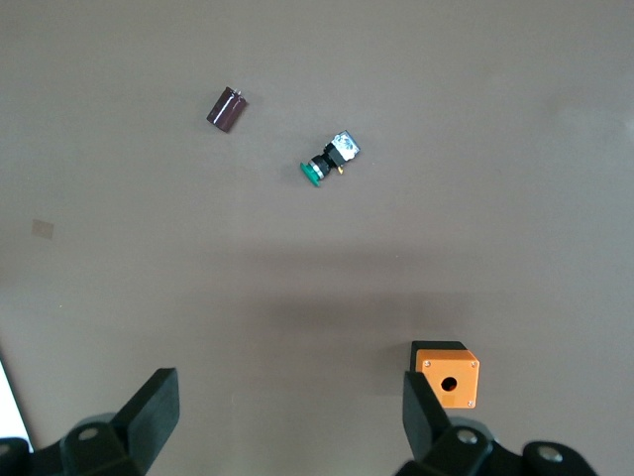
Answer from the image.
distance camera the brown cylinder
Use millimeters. About 501 millimeters
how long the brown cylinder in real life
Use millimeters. About 54 millimeters
